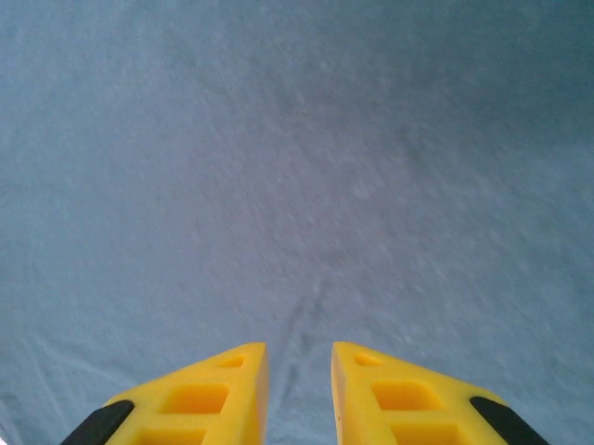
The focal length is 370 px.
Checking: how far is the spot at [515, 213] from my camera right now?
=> 127mm from the camera.
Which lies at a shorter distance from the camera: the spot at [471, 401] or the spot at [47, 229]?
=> That would be the spot at [471, 401].
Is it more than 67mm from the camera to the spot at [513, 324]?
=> yes
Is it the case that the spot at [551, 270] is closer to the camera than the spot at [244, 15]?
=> yes
